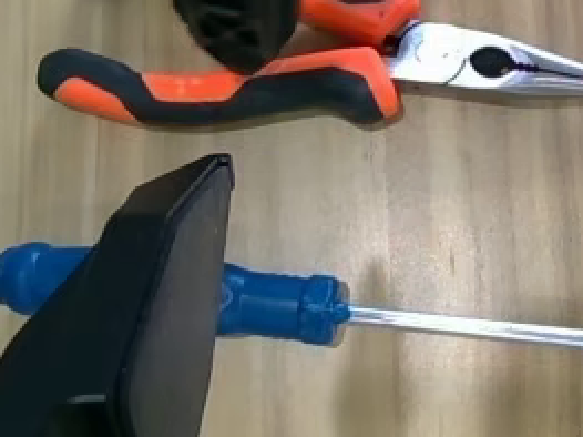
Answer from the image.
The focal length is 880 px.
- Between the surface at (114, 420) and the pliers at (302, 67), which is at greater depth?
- The pliers at (302, 67), by depth.
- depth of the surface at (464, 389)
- The surface at (464, 389) sits about 0.229 m away.
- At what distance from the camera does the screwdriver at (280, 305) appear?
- Roughly 0.230 m.
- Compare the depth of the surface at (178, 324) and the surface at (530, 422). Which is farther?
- The surface at (530, 422) is the farther one.
